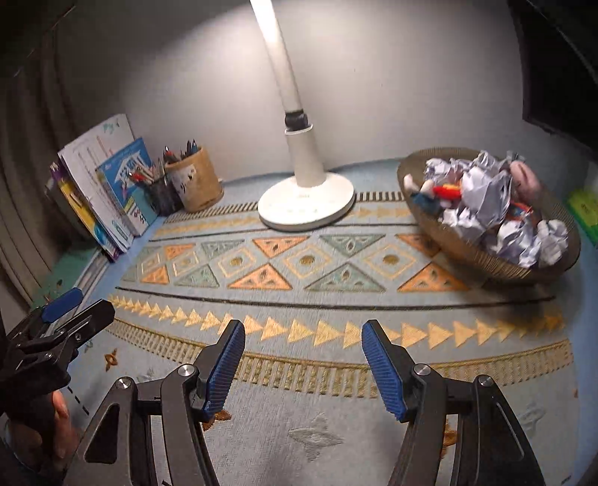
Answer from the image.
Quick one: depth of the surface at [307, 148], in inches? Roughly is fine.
13in
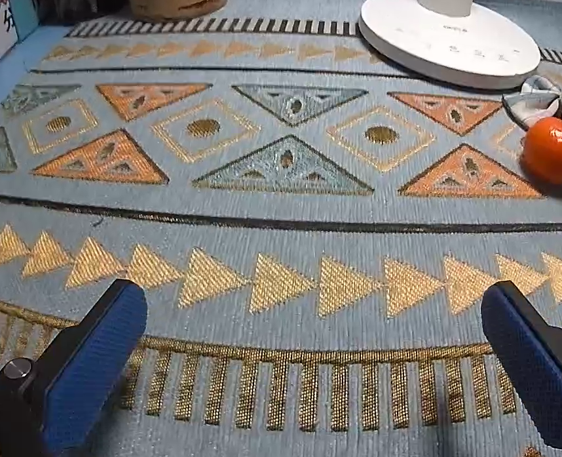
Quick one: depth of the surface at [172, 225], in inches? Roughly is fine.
7in
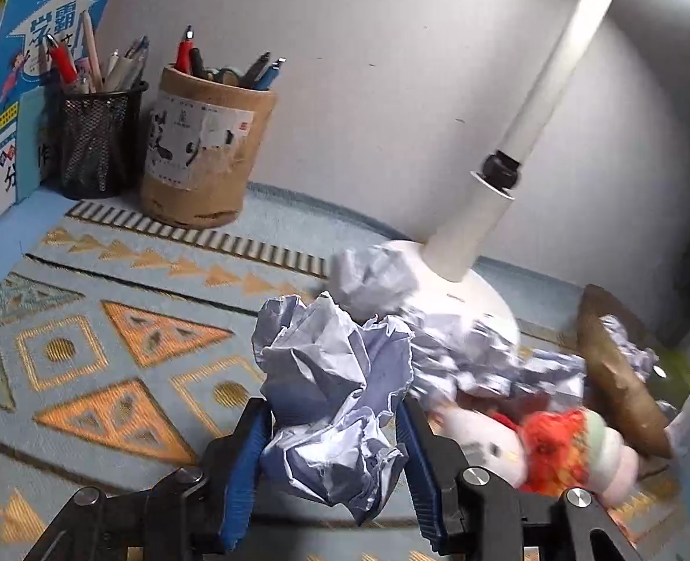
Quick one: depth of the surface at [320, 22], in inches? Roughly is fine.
10in
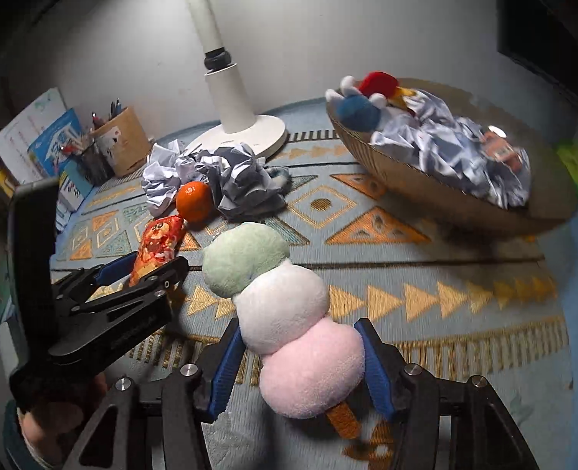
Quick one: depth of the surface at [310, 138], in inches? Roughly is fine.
12in
